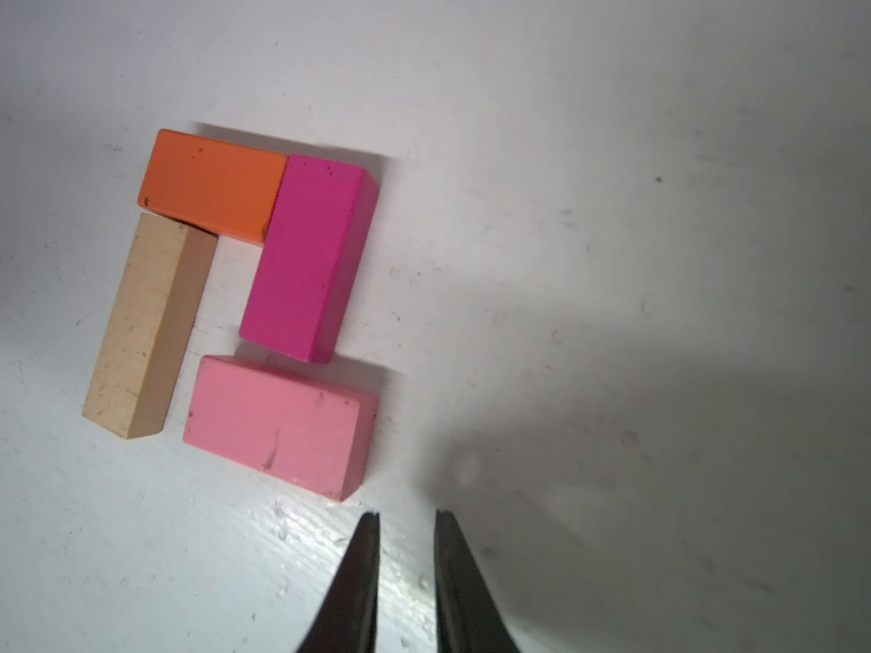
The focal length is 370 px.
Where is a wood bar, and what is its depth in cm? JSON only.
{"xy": [146, 328], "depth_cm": 13.2}
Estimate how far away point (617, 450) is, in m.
0.10
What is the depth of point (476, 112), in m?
0.12
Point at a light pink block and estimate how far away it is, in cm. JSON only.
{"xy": [277, 424], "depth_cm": 11.4}
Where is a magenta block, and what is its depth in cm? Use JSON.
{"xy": [307, 260], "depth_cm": 11.6}
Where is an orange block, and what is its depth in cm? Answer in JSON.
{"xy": [212, 184], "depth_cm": 13.0}
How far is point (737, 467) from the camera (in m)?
0.09
